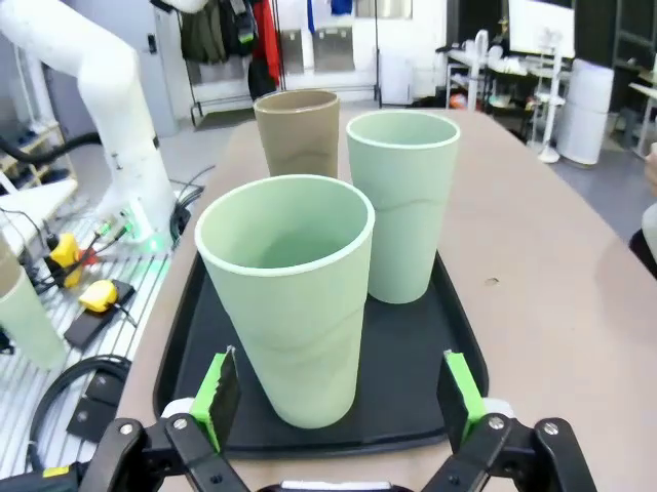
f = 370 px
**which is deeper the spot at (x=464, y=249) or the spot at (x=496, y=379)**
the spot at (x=464, y=249)

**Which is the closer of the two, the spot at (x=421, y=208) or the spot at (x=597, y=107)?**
the spot at (x=421, y=208)

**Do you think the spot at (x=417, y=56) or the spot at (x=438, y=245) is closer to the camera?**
the spot at (x=438, y=245)

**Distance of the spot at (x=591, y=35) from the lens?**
294 cm

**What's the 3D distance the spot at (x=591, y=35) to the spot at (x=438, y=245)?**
462 cm

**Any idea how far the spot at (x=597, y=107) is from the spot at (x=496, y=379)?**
291 cm

